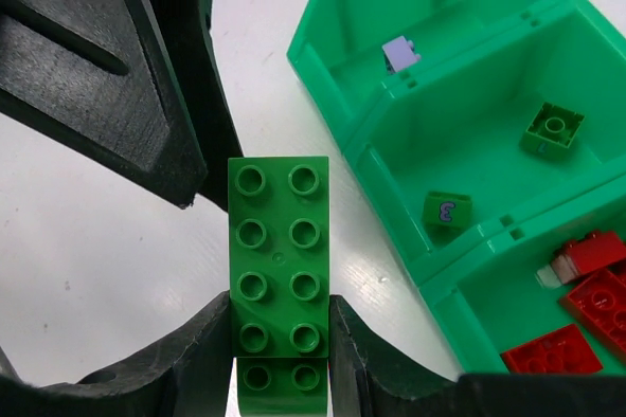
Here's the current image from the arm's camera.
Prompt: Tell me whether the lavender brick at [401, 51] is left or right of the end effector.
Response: Right, as far as I can tell.

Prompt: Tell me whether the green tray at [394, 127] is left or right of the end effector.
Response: Right, as far as I can tell.

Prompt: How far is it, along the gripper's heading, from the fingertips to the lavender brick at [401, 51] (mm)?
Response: Around 260 mm to go.

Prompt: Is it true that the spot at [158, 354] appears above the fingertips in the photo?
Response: No.

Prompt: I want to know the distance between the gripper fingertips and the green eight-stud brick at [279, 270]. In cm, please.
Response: 2.1 cm from the fingertips.

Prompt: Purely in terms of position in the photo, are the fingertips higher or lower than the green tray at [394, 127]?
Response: The fingertips are lower in the photo.

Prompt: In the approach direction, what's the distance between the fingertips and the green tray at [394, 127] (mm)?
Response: About 179 mm.

